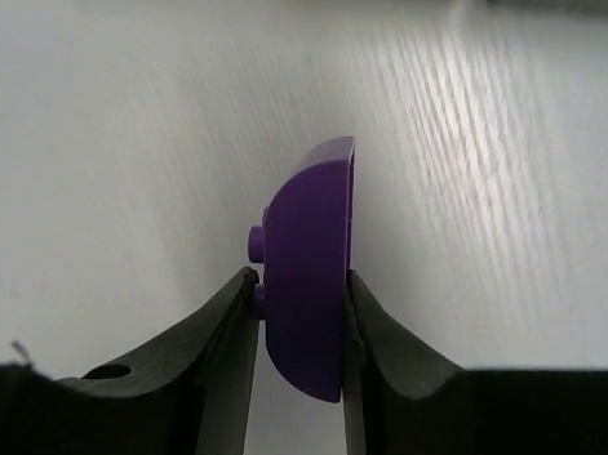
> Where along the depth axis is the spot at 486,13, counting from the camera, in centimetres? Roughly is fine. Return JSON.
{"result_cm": 20}
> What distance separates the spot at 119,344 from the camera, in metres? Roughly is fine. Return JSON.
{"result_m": 0.25}
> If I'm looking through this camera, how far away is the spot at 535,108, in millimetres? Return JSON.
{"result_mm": 200}
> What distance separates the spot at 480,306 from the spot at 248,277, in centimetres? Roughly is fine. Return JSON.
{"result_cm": 12}
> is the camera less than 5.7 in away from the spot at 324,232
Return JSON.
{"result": true}
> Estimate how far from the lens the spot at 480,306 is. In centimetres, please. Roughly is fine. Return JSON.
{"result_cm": 22}
